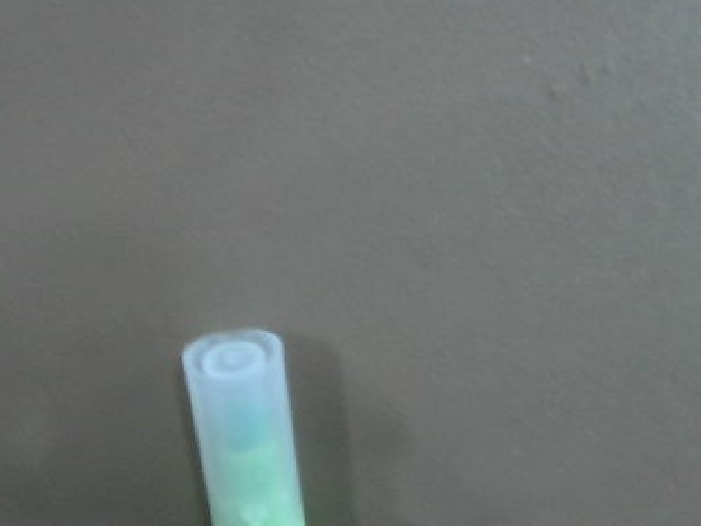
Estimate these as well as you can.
From the camera's point of view, is the point at x=344, y=311 more than 0.3 metres away? Return JSON.
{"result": false}
How far do you reckon the point at x=506, y=134 is from the point at x=353, y=49 in metres? Return JSON.
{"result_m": 0.03}
What's the spatial distance between the point at x=344, y=311 and the point at x=519, y=15 in metres? Return JSON.
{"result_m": 0.05}
Which of the point at x=510, y=328 or the point at x=519, y=15 is the shorter distance from the camera? Return JSON.
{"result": "point at x=519, y=15"}
Range to the point at x=353, y=49 in metres? Return JSON.
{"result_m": 0.12}
Could you estimate how far the point at x=313, y=75 is from the camera in metres? Return JSON.
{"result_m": 0.12}
How far off is the point at x=506, y=134 from whoever took this picture in metres? Return JSON.
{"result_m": 0.13}
